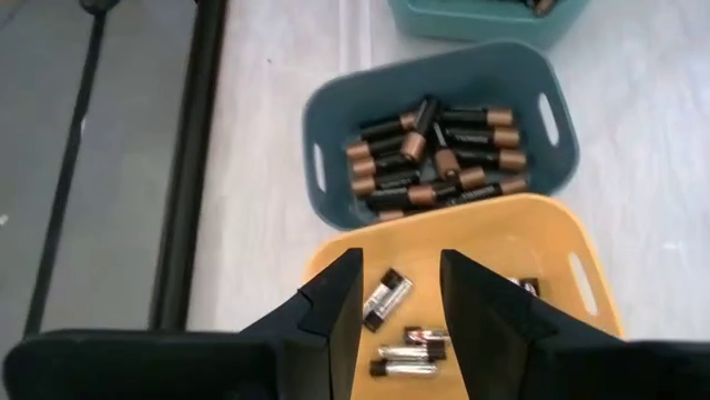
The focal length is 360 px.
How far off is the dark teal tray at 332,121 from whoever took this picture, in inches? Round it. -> 10 in
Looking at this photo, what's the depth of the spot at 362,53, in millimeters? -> 310 mm
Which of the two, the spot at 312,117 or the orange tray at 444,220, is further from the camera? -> The spot at 312,117
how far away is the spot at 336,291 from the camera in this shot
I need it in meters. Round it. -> 0.08 m
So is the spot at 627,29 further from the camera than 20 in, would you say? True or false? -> False
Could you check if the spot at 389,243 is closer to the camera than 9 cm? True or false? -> False
